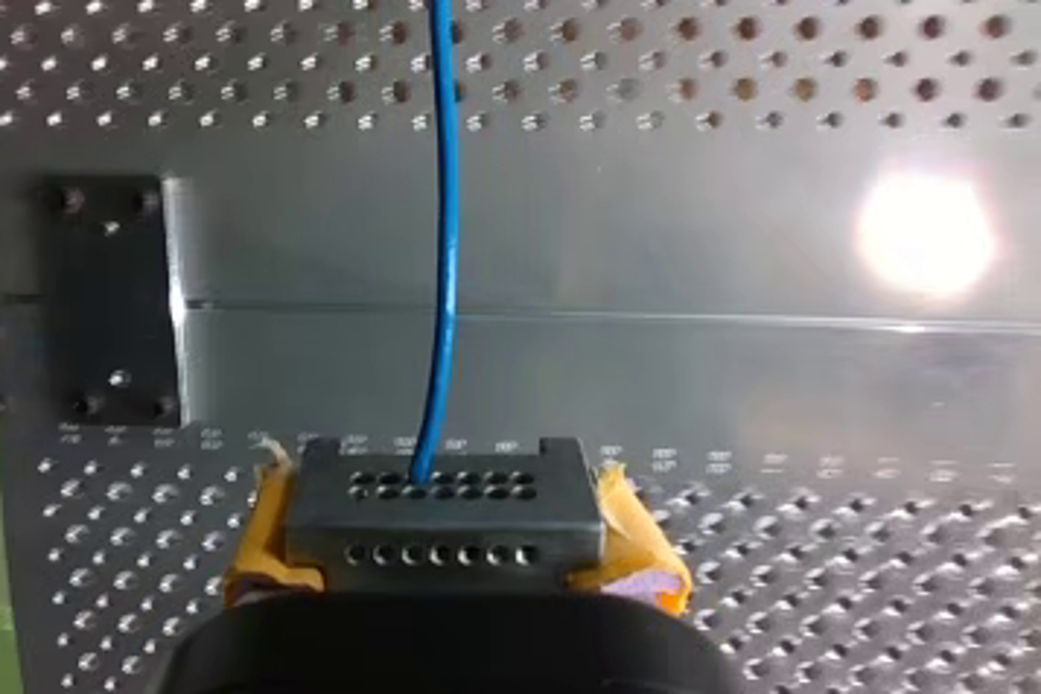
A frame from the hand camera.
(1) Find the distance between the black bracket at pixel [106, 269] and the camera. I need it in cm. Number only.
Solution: 34.3
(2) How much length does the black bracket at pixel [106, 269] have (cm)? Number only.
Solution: 9.7
